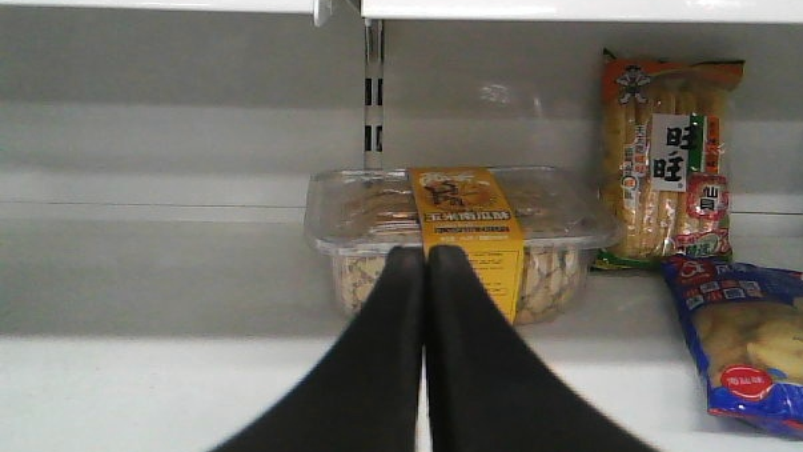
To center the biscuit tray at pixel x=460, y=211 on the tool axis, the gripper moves 3.0 cm to the right and 16.8 cm down.
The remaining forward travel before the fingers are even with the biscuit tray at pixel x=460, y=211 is 34.5 cm.
